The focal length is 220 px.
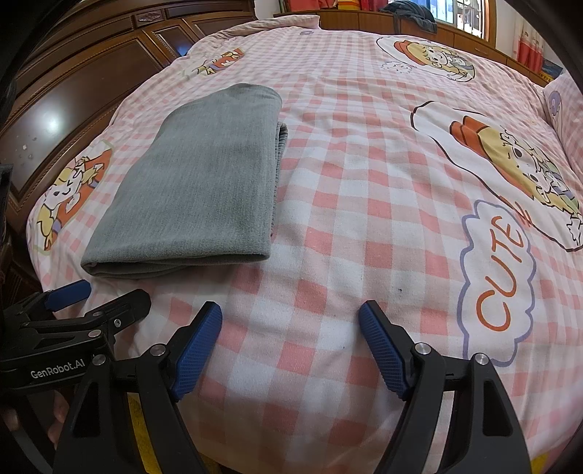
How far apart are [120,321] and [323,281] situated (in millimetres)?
119

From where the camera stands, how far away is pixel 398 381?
6.3 centimetres

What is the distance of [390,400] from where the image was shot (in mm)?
77

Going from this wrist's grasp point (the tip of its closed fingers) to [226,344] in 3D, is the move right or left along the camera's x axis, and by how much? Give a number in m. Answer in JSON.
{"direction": "left", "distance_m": 0.035}

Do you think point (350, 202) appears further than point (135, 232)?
Yes

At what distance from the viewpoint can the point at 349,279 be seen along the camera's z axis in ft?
0.382

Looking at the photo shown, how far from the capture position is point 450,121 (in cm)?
22.0

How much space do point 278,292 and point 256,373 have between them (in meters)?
0.044

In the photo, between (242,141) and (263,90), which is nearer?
(242,141)

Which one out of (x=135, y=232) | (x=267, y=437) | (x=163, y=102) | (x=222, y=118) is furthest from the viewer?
(x=163, y=102)

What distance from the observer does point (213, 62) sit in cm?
50.4

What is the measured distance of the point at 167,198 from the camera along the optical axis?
128 millimetres

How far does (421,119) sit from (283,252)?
26.6 cm

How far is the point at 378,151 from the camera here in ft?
0.588

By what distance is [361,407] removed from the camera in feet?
0.258

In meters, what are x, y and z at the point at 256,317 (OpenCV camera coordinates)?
(-0.018, 0.037, 0.110)

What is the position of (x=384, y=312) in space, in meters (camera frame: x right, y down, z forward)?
(0.047, 0.034, 0.103)

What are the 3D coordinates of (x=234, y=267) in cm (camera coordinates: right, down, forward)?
(-3.3, 1.3, 12.7)

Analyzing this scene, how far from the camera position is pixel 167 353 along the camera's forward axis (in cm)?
6.6

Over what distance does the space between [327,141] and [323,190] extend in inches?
2.79

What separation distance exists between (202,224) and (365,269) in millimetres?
91

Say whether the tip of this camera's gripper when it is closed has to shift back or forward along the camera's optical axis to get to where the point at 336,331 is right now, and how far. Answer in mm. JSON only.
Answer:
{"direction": "back", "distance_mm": 26}

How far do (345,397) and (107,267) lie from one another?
16.8 centimetres

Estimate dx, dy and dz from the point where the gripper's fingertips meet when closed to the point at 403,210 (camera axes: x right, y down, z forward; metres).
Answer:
(0.075, -0.060, 0.010)

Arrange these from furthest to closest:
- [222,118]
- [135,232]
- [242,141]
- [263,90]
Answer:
[263,90], [222,118], [242,141], [135,232]

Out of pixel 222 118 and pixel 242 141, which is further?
pixel 222 118

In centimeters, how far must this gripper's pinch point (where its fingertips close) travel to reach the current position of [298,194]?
7.6
